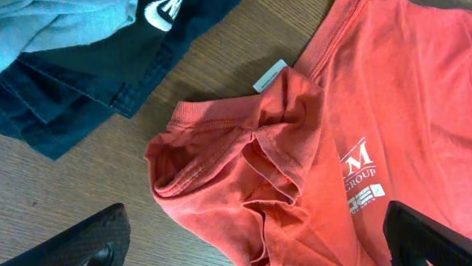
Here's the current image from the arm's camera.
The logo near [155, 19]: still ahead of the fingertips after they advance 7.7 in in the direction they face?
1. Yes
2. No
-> 2.
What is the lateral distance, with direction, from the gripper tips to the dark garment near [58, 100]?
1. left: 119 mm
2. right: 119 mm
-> 1.
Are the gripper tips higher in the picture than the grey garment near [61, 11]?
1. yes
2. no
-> 2.
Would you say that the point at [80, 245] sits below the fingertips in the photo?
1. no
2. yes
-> 2.
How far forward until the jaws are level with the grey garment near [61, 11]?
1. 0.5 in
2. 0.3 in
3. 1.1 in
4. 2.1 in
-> 4.
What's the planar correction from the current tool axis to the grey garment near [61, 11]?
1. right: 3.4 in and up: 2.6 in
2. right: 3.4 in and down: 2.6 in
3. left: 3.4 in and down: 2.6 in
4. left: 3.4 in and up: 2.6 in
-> 4.
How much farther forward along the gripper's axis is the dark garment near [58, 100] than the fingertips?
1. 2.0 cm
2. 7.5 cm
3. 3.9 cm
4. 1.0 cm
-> 2.
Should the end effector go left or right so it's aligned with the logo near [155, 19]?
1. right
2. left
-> 2.
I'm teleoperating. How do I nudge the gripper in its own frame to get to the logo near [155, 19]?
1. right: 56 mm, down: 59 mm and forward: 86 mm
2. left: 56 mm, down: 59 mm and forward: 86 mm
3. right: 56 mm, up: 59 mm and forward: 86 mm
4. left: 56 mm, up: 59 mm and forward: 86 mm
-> 4.
